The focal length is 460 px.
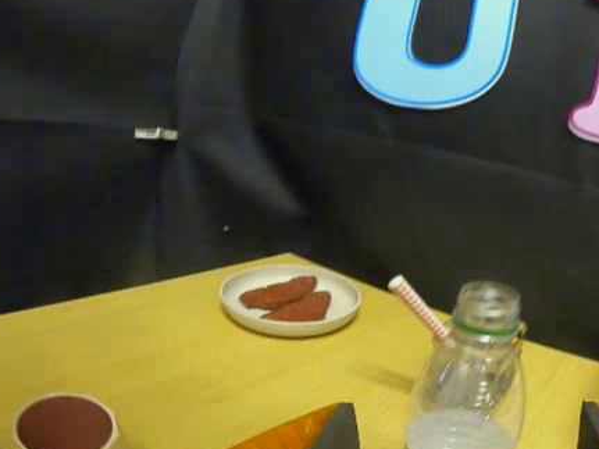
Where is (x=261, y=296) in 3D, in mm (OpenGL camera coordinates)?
(-59, -118, -663)

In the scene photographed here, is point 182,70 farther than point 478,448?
Yes

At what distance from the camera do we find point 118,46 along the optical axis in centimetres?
98.5

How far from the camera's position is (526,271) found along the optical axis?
0.576 metres

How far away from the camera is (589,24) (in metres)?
0.466

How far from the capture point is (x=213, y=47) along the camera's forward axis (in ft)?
3.487

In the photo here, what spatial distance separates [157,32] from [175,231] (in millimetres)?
577

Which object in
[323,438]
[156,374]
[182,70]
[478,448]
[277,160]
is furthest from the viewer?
[182,70]

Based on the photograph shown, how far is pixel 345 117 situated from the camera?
0.781 meters

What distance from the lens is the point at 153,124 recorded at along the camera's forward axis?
112.0cm

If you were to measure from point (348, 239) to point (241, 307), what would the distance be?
0.274m

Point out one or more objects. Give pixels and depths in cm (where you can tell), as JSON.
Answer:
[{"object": "striped straw", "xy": [417, 307]}, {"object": "cream cup", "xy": [64, 437]}, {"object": "white plate", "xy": [289, 299], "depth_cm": 65.3}, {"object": "clear plastic bottle", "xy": [462, 423]}, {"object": "wooden table", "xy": [161, 367], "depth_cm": 48.4}]

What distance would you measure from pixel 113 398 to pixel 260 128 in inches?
28.44

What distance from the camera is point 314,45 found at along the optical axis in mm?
820

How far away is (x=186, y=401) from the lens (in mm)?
421

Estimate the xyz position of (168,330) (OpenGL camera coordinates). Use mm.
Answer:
(-184, -152, -579)

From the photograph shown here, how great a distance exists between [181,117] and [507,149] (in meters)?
0.844

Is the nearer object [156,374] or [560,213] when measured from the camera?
[156,374]
